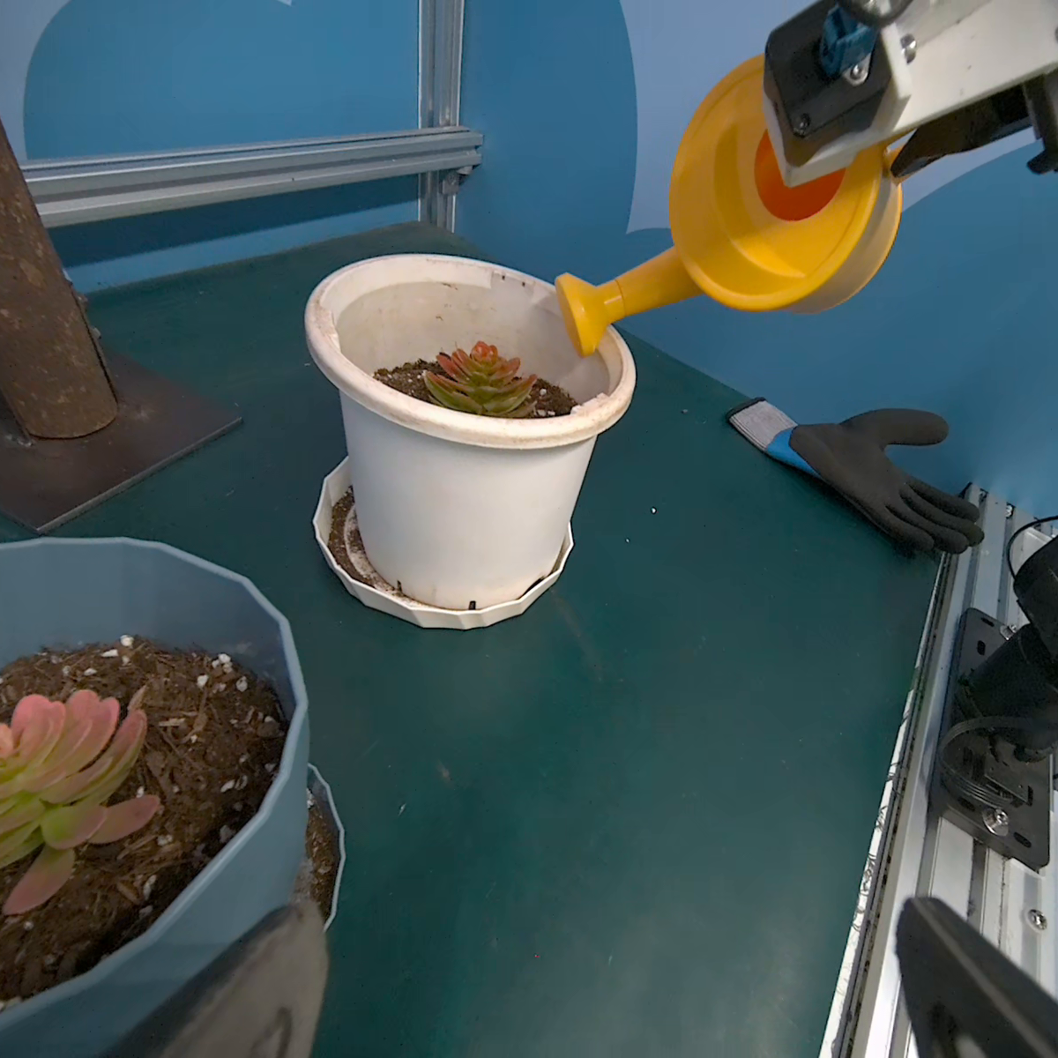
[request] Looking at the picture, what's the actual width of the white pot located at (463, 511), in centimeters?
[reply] Approximately 15.2 cm
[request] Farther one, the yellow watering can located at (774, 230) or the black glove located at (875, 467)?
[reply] The black glove
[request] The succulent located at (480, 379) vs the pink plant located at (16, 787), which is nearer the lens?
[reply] The pink plant
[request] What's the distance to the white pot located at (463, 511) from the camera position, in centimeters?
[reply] Approximately 29.8 cm
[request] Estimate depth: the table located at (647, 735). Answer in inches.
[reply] Approximately 13.5 in
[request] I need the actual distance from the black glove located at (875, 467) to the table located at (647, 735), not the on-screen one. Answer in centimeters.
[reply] Approximately 34.3 cm
